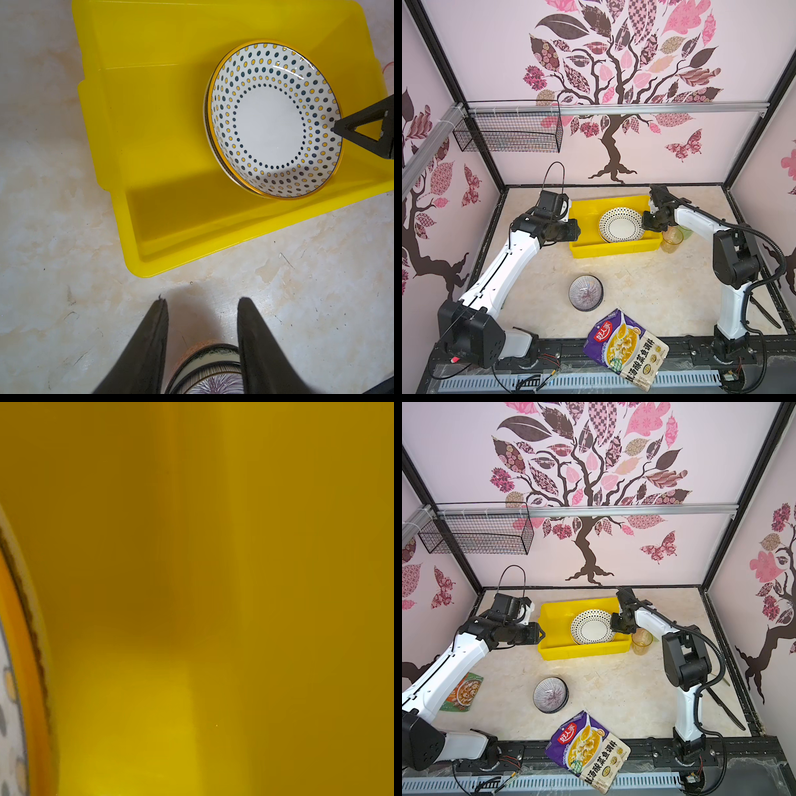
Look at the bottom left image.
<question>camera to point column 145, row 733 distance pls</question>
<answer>I'd say 146 mm.</answer>
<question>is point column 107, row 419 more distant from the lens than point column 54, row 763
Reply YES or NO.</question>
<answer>YES</answer>
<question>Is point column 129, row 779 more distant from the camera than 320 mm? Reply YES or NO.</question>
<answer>NO</answer>
